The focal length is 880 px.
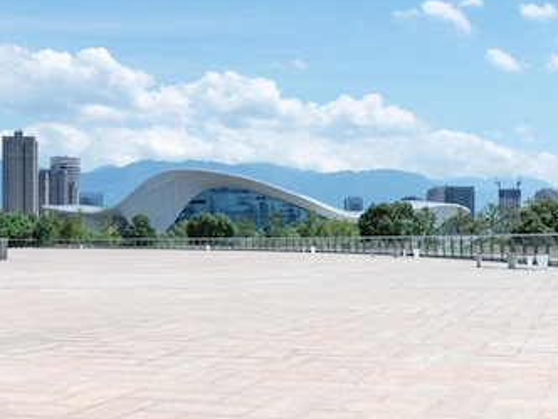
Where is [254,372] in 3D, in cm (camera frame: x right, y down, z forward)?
(-17, 117, 628)

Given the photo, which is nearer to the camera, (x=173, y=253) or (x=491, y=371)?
(x=491, y=371)

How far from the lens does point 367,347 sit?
25.1 ft

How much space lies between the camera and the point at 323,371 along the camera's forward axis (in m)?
6.31

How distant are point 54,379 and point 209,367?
110cm

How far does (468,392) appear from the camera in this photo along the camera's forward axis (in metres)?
5.41

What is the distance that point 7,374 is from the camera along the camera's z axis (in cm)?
637

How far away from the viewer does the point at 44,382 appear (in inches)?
235

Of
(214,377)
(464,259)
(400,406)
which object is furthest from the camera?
(464,259)

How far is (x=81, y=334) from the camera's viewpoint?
901cm

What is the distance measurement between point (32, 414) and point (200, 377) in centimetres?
142

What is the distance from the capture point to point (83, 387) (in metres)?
5.74

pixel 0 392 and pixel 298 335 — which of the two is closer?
pixel 0 392

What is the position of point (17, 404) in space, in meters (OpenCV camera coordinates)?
(-1.53, 1.14, 5.22)

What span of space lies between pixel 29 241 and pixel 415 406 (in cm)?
7833

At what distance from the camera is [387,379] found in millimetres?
5923

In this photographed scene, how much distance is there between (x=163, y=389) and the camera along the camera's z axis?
5.64 m

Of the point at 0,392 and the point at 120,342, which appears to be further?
the point at 120,342

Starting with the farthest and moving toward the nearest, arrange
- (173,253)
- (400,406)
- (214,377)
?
(173,253) > (214,377) > (400,406)

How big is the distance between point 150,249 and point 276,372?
59.2 m

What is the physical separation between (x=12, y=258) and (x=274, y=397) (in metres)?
38.8

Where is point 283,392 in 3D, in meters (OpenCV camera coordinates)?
(0.03, 1.14, 5.45)

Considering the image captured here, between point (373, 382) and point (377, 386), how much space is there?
12 cm
